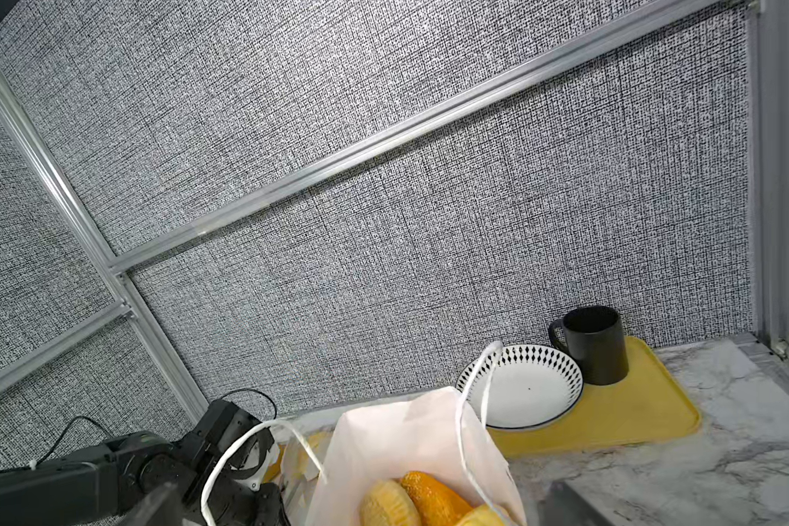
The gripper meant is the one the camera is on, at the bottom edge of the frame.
Operator: How much more must the gripper move forward for its fingers to be level with the paper bag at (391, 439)? Answer in centimeters.
Robot: 21.4
Operator: Please say if the paper bag is on the left or right of the tool.
Robot: right
